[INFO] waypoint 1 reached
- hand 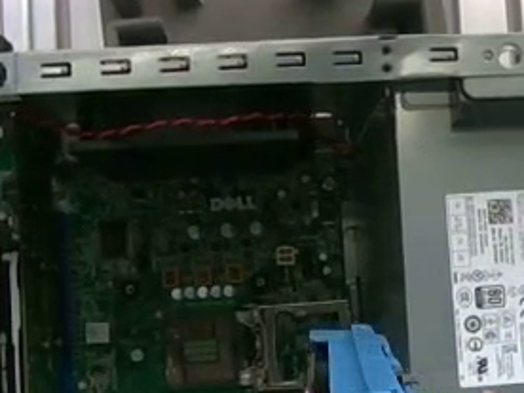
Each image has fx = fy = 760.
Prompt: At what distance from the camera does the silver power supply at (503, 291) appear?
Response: 0.295 m, roughly.

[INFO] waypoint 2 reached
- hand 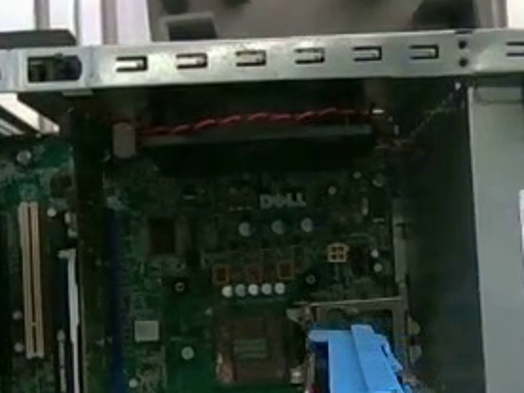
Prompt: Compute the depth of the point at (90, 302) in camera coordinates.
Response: Close to 0.368 m.

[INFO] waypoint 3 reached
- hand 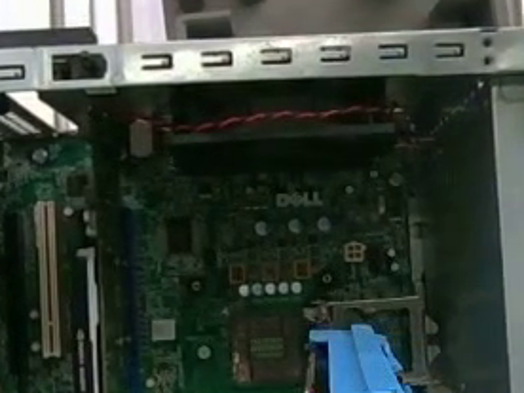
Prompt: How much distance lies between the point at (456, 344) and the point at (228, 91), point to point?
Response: I'd say 0.175 m.

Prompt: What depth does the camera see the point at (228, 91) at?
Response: I'd say 0.289 m.

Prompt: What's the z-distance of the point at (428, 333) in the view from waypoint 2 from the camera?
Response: Close to 0.388 m.

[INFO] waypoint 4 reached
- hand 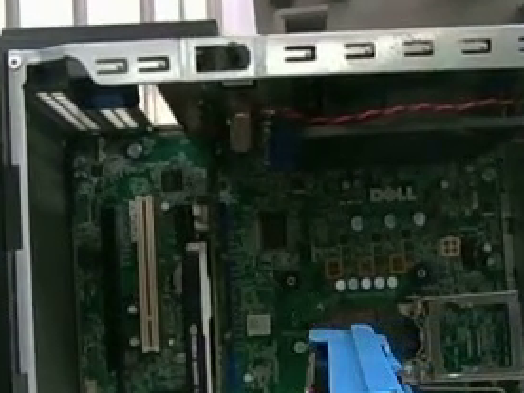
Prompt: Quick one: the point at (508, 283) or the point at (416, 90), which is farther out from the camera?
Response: That would be the point at (508, 283).

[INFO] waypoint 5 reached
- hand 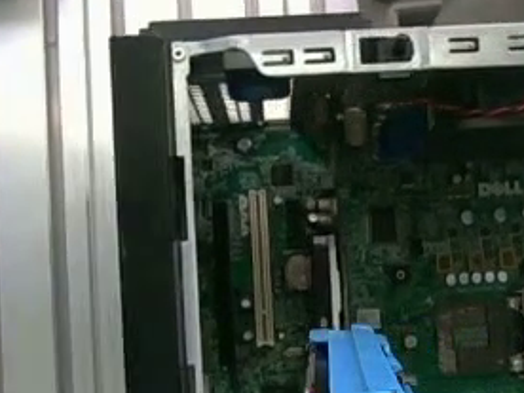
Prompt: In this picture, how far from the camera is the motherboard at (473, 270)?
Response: Maybe 0.413 m.

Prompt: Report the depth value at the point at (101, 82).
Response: 0.457 m or so.

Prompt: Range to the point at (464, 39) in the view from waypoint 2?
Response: Estimated at 0.288 m.

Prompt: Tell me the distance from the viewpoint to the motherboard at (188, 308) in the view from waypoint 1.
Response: I'd estimate 0.432 m.

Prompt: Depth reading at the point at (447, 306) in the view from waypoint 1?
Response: The camera is 0.295 m from the point at (447, 306) in the view from waypoint 1.

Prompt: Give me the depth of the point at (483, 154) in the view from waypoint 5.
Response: Roughly 0.382 m from the viewpoint.

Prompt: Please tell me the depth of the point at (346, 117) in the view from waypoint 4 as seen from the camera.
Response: About 0.290 m.

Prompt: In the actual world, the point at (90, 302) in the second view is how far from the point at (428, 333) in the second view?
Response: Looks like 0.172 m.

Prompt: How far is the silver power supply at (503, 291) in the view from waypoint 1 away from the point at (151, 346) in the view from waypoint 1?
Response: roughly 0.215 m

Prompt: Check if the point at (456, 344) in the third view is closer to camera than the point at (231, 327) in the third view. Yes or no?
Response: Yes

